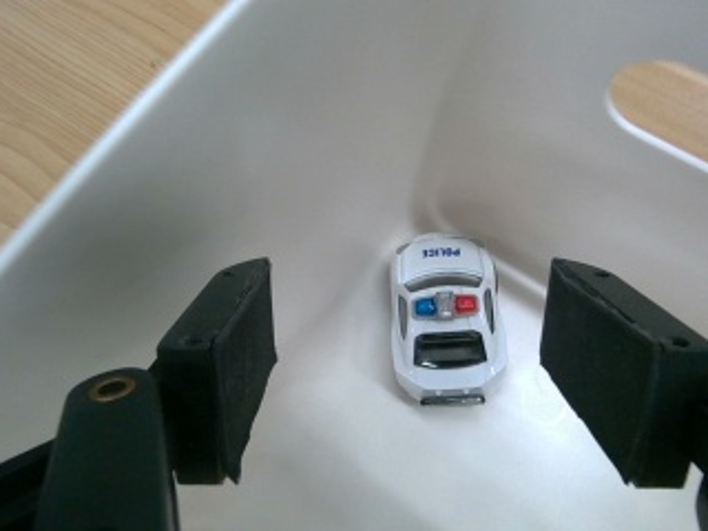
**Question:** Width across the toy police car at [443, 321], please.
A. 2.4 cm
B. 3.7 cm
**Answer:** B

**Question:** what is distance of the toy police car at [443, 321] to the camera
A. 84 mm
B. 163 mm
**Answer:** B

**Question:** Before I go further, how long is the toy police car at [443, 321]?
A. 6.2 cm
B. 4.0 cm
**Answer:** A

